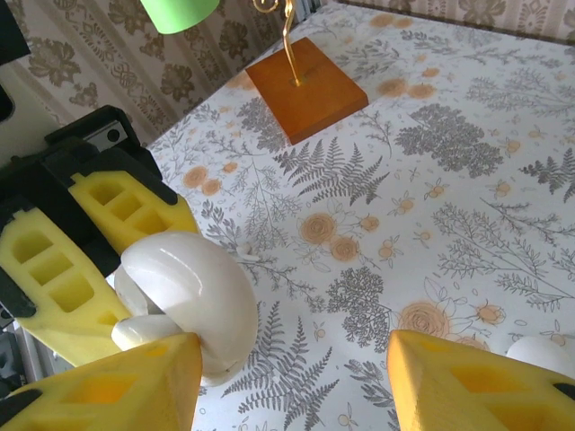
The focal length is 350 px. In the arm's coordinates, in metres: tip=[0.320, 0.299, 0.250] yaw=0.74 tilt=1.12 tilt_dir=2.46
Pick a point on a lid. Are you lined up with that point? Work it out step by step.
Lid: at (184, 296)
Going straight down, the gripper lands: below the picture
Gap right in the picture ≈ -0.024 m
Gap up in the picture ≈ 0.010 m
Picture right, in the arm's axes = (cos(yaw), sin(yaw)) = (cos(0.74), sin(0.74)) = (0.738, 0.674)
Picture up, in the arm's axes = (-sin(yaw), cos(yaw)) = (-0.674, 0.738)
Move = gap right × picture right + gap up × picture up = -0.024 × (0.738, 0.674) + 0.010 × (-0.674, 0.738) = (-0.024, -0.009) m
Goal = tip + move = (0.320, 0.299) + (-0.024, -0.009) = (0.296, 0.290) m
Distance to move = √((-0.024)² + (-0.009)²) = 0.026 m
Lined up (within 0.02 m)? 0.026 ≥ 0.02, so no
